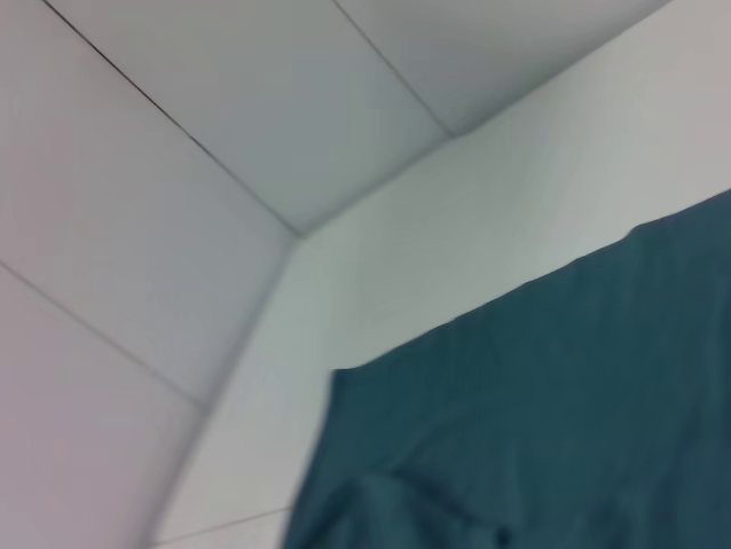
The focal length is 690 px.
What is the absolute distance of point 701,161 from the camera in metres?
0.568

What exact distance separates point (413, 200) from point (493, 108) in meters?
0.179

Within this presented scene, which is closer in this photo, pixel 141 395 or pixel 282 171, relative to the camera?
pixel 141 395

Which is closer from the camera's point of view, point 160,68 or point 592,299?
point 592,299

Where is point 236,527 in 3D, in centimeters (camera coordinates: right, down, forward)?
(-14.0, 27.5, 75.8)

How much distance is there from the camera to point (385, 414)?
0.671 metres

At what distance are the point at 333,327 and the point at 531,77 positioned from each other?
0.445 meters

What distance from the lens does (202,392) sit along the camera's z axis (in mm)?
1113

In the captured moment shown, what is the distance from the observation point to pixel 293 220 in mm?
1333

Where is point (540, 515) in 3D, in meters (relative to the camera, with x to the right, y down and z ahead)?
(0.111, 0.153, 0.442)

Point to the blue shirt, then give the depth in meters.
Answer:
(548, 423), 0.494 meters

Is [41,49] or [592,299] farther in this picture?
[41,49]

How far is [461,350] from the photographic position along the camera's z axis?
2.123 ft

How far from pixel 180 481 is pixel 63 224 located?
1.363 feet

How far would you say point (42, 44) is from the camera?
1094mm

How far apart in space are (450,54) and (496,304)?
477 millimetres

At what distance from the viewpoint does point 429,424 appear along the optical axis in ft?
1.979

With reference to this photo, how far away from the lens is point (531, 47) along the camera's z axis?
0.948 metres
